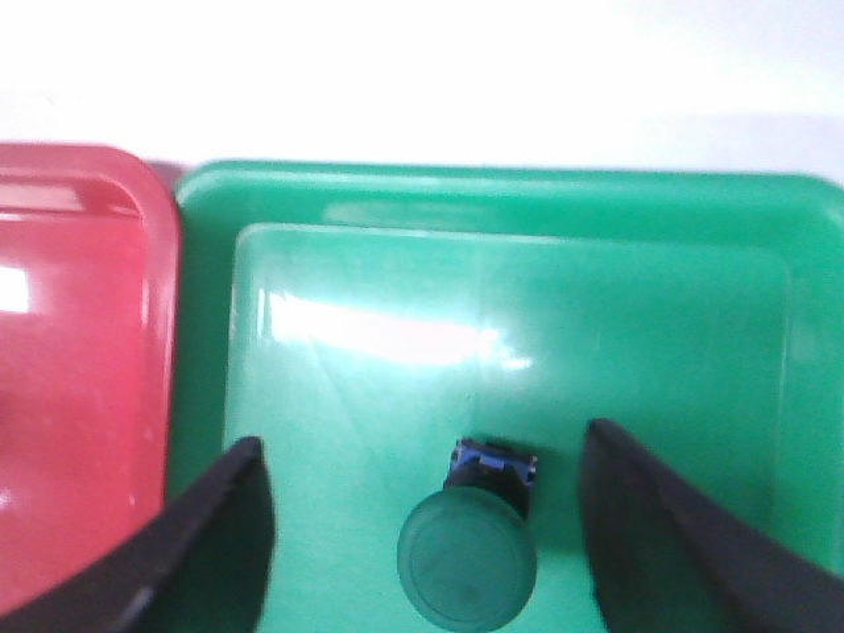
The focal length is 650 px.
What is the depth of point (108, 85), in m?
0.280
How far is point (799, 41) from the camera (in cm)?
22.7
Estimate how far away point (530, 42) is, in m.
0.245
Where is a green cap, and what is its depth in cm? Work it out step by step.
Location: (467, 553)
Edges: (398, 559), (536, 559)
Size in the image = 536 - 398 = 138 px
Real size ≈ 3.6 cm
Distance from the camera = focal length · real size / size in the image = 650 · 3.6 / 138 = 17.0 cm
